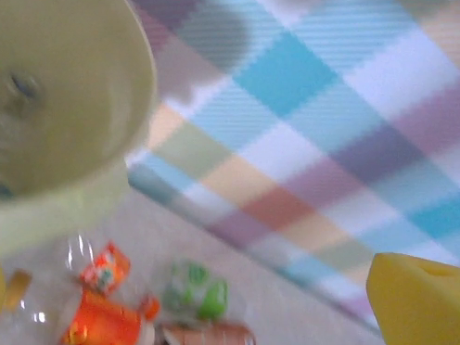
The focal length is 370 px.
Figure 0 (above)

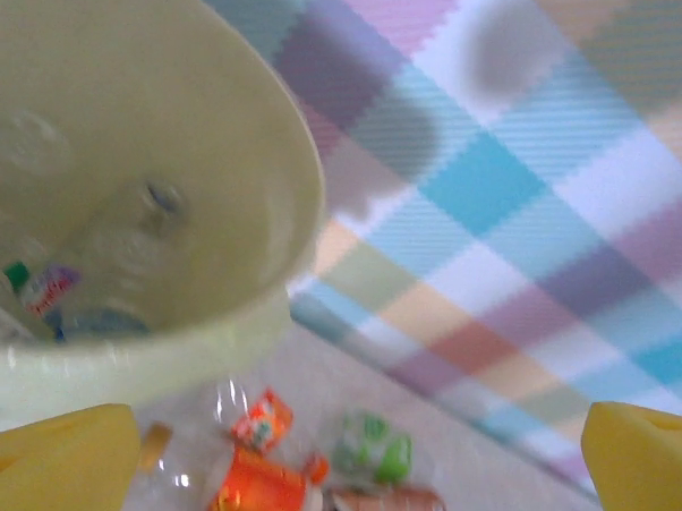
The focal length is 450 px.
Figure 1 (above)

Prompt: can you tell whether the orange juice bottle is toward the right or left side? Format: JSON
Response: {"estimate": "left"}

